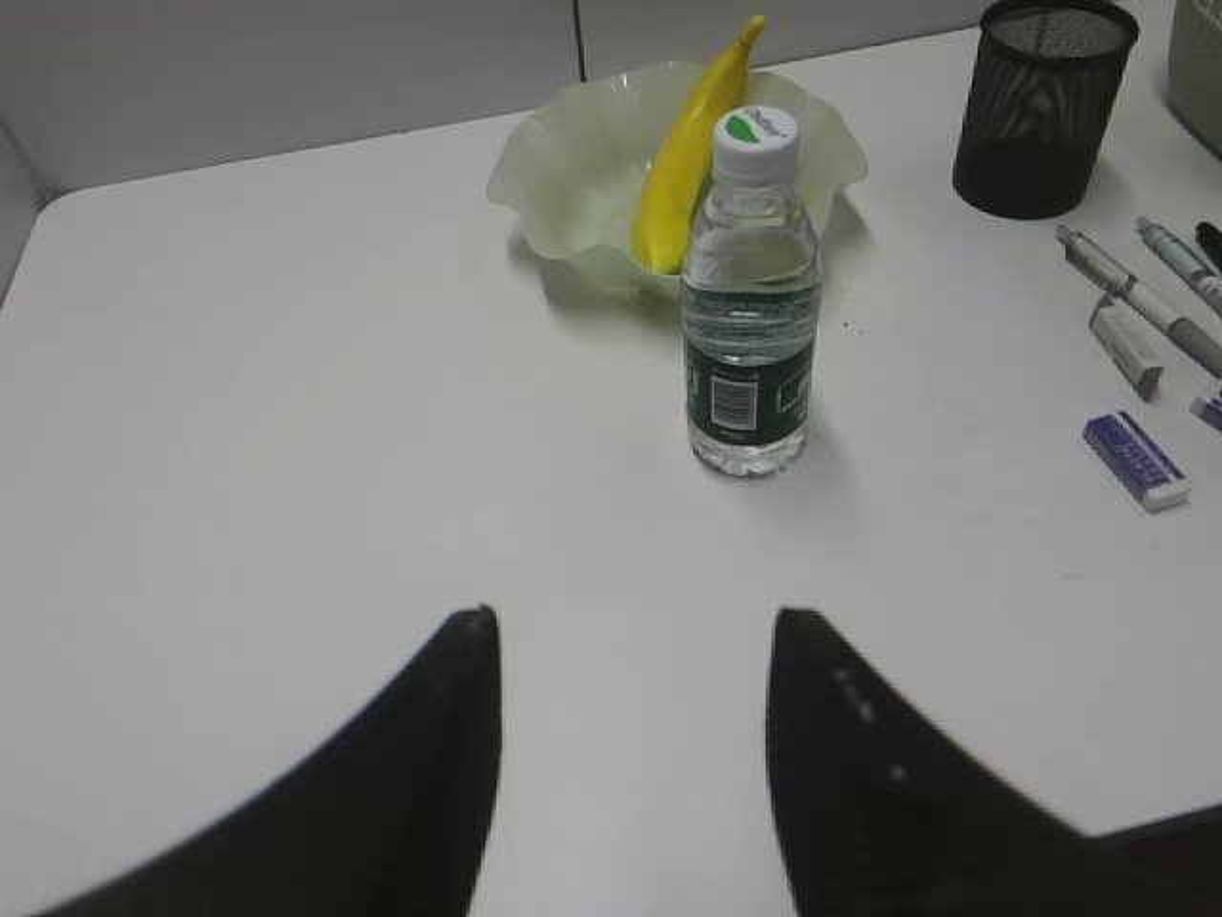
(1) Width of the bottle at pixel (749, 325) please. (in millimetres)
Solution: 56 mm
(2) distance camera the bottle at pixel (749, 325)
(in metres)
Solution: 0.380 m
